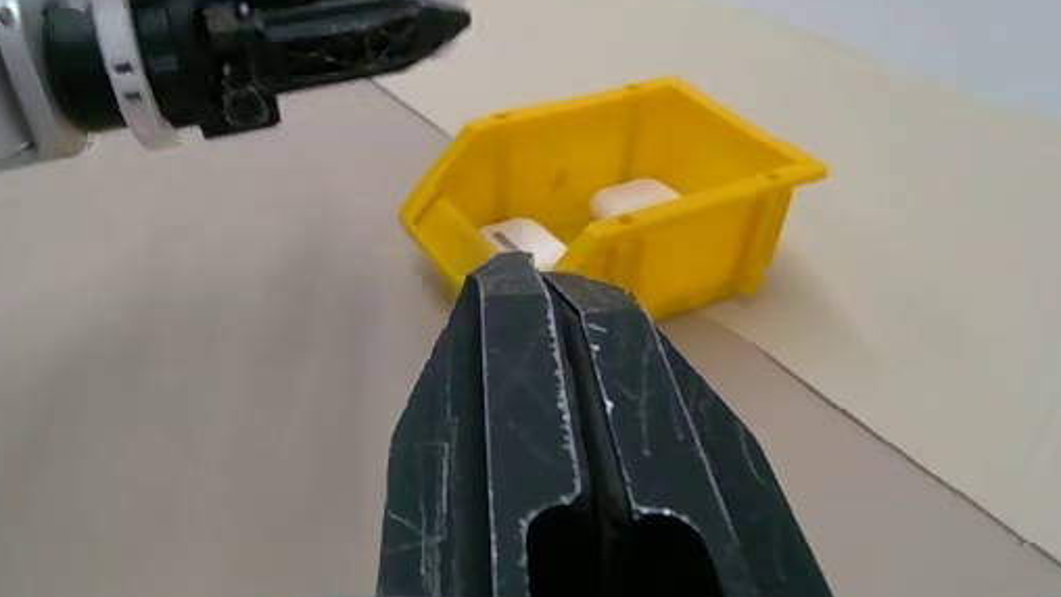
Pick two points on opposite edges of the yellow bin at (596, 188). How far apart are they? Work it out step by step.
True span ≈ 16.8 cm
Endpoints: (435, 166), (785, 214)
Span in pixels = √((785 − 435)² + (214 − 166)²) = 353 px
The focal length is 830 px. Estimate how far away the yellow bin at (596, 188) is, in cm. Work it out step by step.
Depth = focal length × true span ÷ span in pixels = 830 × 16.8 ÷ 353 = 39.5 cm
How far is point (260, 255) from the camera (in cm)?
44.1
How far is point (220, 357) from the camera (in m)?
0.38
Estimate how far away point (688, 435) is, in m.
0.06
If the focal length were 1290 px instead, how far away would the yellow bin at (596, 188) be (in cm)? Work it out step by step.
Depth = focal length × true span ÷ span in pixels = 1290 × 16.8 ÷ 353 = 61.4 cm
